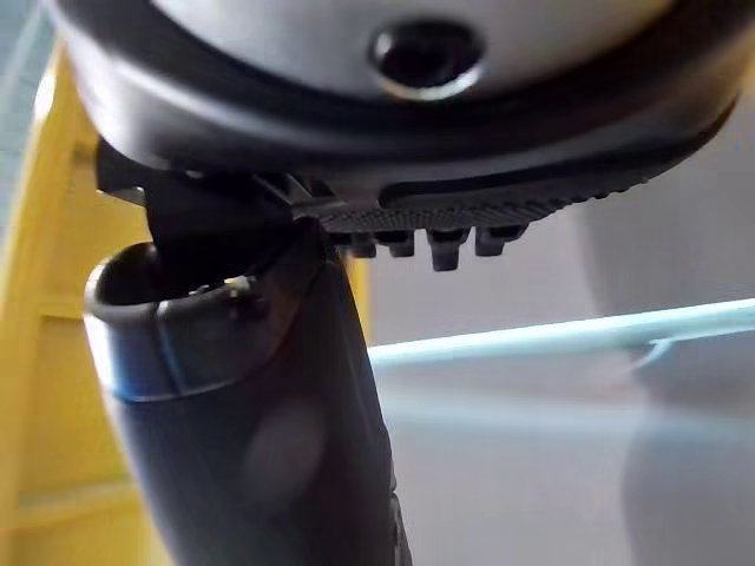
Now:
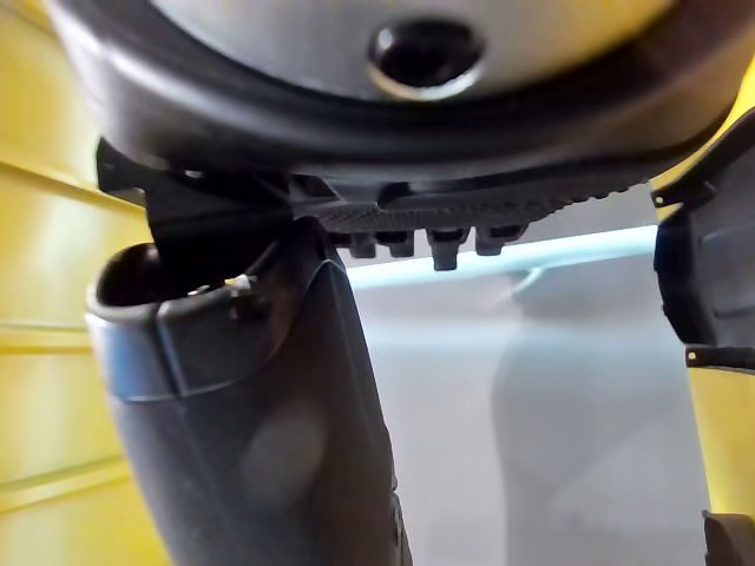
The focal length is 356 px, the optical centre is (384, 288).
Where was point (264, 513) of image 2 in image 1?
moved
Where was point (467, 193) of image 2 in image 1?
on the gripper
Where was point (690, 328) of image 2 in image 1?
out of view
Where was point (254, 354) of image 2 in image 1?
on the gripper
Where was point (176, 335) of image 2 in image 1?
on the gripper
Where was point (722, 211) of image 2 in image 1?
out of view
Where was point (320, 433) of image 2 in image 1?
on the gripper
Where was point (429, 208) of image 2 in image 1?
on the gripper
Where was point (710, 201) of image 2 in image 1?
out of view
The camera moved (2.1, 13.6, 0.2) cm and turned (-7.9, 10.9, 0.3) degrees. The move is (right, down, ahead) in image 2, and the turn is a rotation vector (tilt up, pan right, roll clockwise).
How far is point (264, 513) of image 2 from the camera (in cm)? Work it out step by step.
Match in image 1: it moved, so can't triangulate
Estimated depth ~ 7.9 cm
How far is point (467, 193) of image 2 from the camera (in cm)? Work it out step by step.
Match in image 1: it moves with the camera, so can't triangulate
Estimated depth ~ 6.6 cm
